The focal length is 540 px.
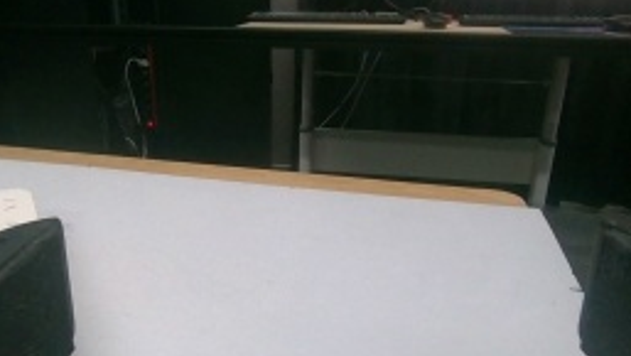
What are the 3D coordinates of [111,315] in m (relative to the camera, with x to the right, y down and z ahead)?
(-0.109, 0.073, 0.272)

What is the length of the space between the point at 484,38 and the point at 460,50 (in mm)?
53

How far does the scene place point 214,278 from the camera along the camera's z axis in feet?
1.035

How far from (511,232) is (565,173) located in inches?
79.97

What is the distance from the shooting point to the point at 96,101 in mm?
1742

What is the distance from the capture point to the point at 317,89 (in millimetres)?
2260

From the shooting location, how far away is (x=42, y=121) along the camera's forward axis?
1.633 metres

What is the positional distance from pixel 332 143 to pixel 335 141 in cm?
1.3

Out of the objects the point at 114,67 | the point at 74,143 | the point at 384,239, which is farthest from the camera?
the point at 114,67

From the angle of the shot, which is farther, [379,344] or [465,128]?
[465,128]

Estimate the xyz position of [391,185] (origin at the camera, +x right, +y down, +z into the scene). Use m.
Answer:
(0.075, 0.008, 0.546)

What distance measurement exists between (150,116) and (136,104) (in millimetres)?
120

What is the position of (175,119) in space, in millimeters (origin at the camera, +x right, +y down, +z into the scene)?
(-632, -264, 2364)

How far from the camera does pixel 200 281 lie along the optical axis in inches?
12.30

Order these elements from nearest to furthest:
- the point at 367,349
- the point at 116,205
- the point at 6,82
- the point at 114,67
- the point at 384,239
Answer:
the point at 367,349
the point at 384,239
the point at 116,205
the point at 6,82
the point at 114,67

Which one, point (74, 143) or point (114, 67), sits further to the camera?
point (114, 67)

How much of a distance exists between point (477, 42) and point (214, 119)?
1.348m

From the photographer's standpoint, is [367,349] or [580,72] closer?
[367,349]

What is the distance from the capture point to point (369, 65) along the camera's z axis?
7.208 ft

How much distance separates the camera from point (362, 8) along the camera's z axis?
179.9 cm

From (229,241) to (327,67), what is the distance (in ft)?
6.315

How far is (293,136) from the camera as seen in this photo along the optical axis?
2148mm

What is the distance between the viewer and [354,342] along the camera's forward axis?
26.4 centimetres
